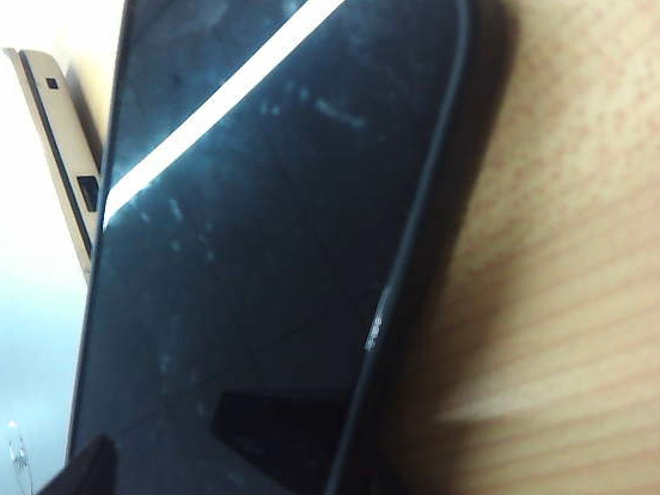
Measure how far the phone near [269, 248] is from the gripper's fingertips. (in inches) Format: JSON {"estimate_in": 1.5}
